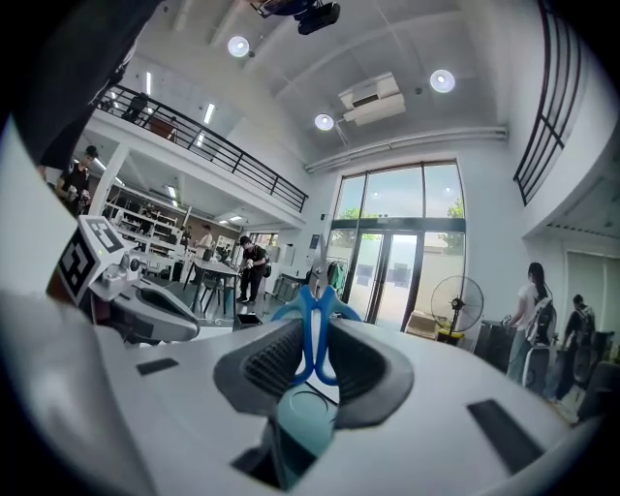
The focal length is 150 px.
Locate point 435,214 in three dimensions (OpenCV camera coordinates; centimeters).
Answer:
(286.9, -75.8, 286.2)

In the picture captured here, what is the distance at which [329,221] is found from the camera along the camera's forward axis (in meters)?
4.585

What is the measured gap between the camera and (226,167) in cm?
359.4

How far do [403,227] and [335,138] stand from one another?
4.094m

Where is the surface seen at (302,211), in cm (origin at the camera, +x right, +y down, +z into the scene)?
(-44.5, -130.9, 540.5)

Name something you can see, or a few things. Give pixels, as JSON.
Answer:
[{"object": "scissors", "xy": [311, 311]}]

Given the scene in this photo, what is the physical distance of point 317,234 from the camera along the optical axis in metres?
4.594

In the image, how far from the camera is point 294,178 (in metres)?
5.239

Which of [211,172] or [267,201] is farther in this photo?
[267,201]

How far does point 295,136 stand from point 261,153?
5.236ft

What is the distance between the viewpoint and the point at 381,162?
384.1 centimetres

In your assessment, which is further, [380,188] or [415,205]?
[380,188]

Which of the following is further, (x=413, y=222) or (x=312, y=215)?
(x=312, y=215)

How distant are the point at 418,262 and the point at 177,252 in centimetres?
614.1

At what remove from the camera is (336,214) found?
15.503 ft

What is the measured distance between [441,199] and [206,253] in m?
5.383

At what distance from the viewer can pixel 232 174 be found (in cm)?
337.2

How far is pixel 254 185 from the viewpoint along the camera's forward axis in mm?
3866
